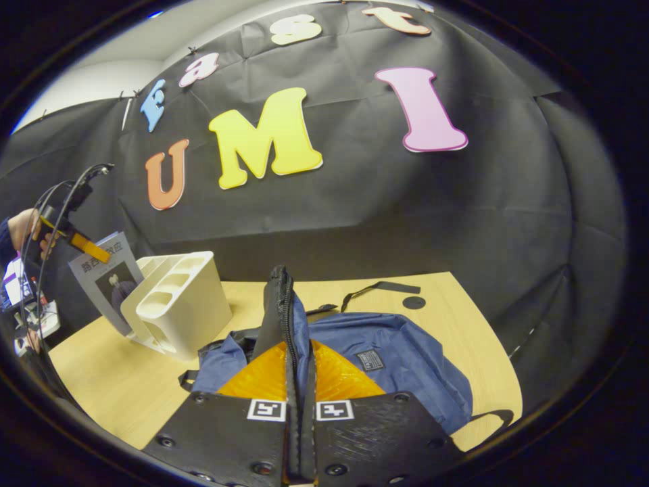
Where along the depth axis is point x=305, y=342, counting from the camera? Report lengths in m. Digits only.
0.128
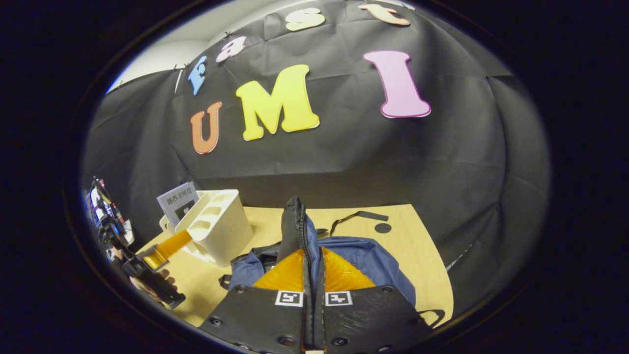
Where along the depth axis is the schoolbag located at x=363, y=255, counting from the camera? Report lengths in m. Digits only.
0.328
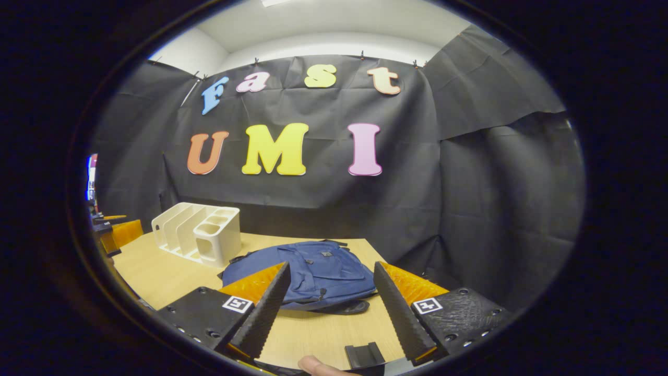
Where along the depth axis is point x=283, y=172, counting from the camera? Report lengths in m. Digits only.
0.799
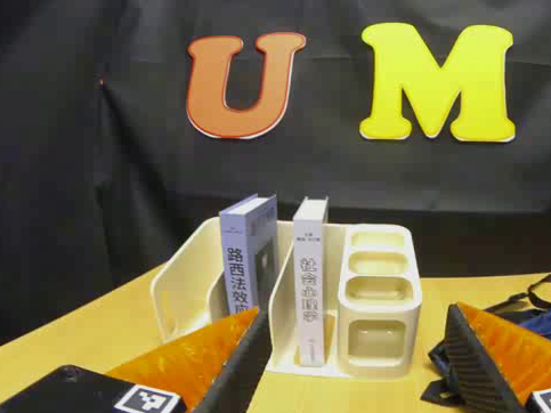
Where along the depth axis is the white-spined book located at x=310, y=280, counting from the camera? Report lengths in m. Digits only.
0.423
